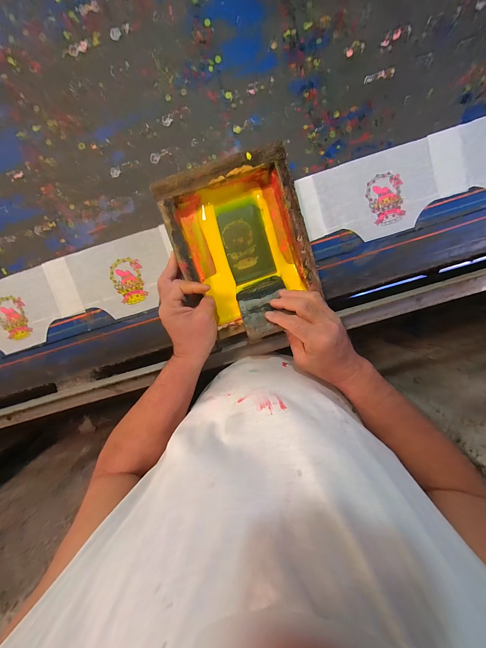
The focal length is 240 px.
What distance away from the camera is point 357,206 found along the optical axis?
16.90 inches

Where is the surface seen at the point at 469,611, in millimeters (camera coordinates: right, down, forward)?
(161, 204, 169)

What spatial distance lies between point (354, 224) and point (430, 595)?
46.3 cm

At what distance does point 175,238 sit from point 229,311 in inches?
6.05

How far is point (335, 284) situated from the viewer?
46.0cm

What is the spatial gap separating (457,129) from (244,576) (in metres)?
0.686

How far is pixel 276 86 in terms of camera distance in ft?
1.358

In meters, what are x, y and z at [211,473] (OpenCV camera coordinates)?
(-0.034, 0.161, 0.256)

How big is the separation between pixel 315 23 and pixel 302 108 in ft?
0.440

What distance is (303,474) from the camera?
0.834ft

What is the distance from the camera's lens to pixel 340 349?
33.3 centimetres

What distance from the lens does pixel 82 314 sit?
47.2 cm

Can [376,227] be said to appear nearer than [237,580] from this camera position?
No

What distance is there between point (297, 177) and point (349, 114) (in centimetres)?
13.7

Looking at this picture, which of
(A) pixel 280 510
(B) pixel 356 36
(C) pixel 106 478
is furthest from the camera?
(B) pixel 356 36

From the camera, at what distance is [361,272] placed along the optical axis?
448mm

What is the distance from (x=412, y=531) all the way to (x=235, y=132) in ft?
1.927

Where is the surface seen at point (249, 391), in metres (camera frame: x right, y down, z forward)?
(0.010, 0.103, 0.362)

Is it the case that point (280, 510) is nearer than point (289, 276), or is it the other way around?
point (280, 510)

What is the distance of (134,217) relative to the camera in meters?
0.443

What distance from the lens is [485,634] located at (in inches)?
6.35

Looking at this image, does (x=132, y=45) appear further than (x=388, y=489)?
Yes

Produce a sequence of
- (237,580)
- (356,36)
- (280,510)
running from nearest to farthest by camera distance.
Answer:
(237,580), (280,510), (356,36)
